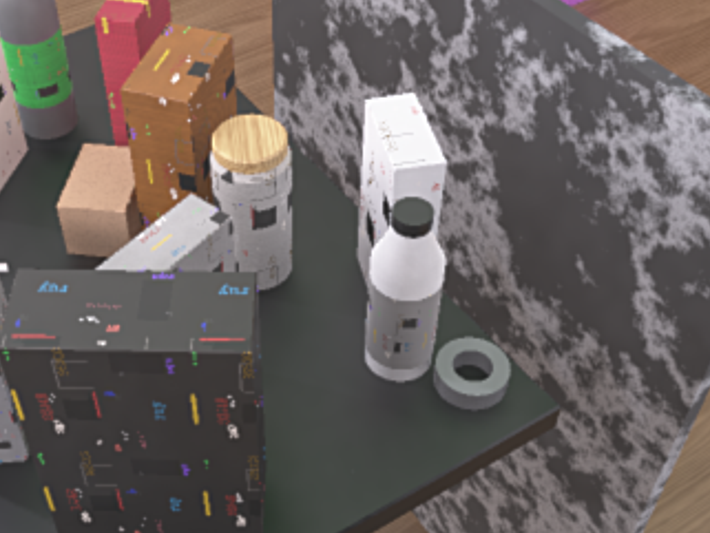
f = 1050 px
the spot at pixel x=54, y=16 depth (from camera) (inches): 38.5
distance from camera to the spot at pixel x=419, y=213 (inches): 29.9
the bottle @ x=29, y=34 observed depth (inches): 38.0
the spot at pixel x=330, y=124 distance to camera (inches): 53.7
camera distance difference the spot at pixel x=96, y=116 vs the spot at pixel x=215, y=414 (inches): 17.5
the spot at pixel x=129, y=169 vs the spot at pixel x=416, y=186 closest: spot at pixel x=416, y=186
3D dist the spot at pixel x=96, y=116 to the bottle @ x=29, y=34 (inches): 5.4
